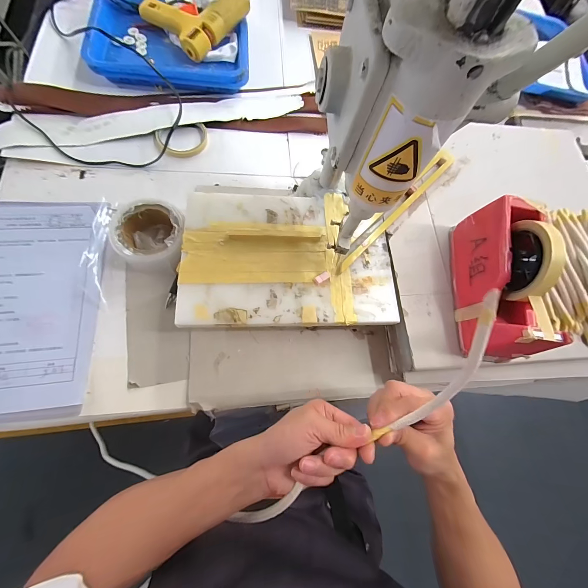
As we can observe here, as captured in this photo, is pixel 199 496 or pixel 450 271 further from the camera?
pixel 450 271

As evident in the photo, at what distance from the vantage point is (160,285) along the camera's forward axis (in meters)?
0.410

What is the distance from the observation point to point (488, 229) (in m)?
0.365

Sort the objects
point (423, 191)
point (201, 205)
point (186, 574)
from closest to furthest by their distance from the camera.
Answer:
point (186, 574) → point (201, 205) → point (423, 191)

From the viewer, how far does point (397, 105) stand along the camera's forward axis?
18.0 centimetres

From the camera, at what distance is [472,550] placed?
12.57 inches

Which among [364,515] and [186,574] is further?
[364,515]

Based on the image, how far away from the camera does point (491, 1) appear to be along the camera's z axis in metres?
0.131

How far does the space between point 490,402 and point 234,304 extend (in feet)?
7.035

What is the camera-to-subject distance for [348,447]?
27.5 centimetres

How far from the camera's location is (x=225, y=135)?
1.699 feet

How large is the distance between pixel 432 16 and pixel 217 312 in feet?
1.051

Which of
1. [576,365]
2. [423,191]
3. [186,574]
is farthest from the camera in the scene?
[576,365]

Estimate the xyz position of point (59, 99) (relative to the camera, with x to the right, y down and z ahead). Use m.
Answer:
(-0.394, -0.326, 0.465)

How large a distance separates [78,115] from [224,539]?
0.668 metres

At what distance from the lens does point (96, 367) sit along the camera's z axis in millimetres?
369

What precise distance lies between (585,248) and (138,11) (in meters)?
0.894

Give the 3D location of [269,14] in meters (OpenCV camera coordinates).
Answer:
(-0.056, -0.638, 0.631)

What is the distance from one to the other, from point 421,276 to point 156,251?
38.4 cm

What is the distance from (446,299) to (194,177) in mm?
456

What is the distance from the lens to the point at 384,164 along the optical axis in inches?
8.56

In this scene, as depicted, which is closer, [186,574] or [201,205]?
[186,574]

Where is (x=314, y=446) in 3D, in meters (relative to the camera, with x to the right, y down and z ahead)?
(0.020, 0.151, 0.274)
